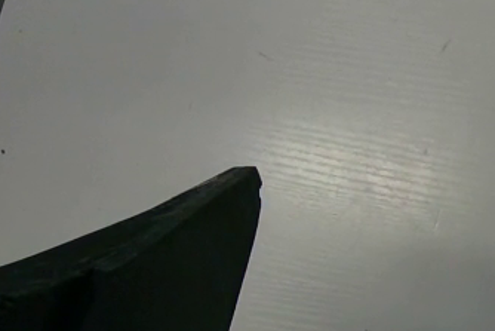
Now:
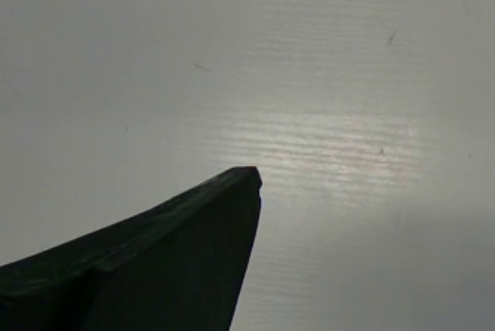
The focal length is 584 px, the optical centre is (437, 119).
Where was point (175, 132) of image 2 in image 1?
[234, 114]
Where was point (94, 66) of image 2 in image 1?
[168, 45]
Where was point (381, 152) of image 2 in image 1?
[425, 152]
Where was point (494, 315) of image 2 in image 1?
out of view
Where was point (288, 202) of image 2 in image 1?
[332, 191]
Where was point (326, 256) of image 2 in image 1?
[363, 246]
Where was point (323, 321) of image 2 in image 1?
[354, 309]
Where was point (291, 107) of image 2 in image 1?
[344, 101]
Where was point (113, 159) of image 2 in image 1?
[175, 133]
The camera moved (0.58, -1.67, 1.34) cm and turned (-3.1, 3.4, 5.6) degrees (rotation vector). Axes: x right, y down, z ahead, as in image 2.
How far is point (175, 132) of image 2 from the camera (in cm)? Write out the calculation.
Match in image 1: (234, 114)
Lens distortion: small
With the camera's turn undone = (234, 114) rotated by (3.1, -3.4, -5.6) degrees = (193, 104)
Parallax in y = 104 - 132 = -28 px
Pixels from centre = 104 - 119 = -15 px
Depth = (focal length * move down - pixels from centre * move ahead) / parallax = (584 * (-1.67) - (-15) * 1.34) / (-28) = (-975.28 - (-20.1)) / (-28) = -955.18 / (-28) = 34.1 cm
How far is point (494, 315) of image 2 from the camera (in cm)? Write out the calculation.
Match in image 1: out of view, so can't triangulate
Estimated depth ≈ 34.3 cm
